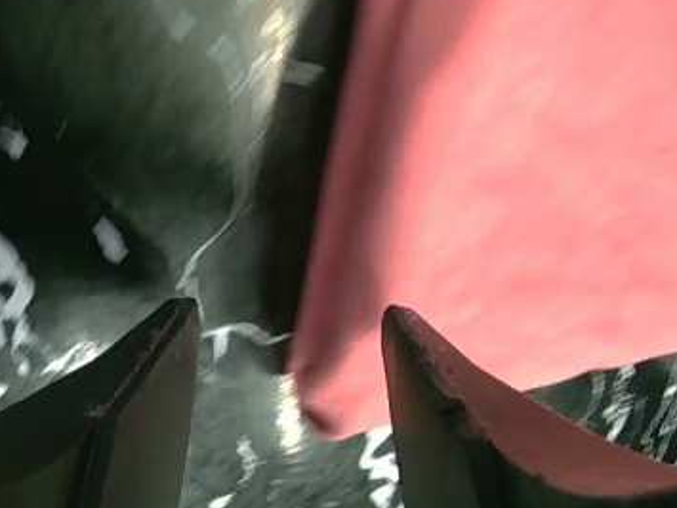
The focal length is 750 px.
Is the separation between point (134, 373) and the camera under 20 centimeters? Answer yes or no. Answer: yes
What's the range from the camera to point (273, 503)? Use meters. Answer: 0.218 meters
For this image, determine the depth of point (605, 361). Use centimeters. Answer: 22.9 centimeters
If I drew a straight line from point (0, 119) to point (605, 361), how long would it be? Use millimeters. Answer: 184 millimeters
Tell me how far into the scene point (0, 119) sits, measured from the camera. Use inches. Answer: 4.5 inches
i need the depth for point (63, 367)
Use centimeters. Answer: 14.7 centimeters
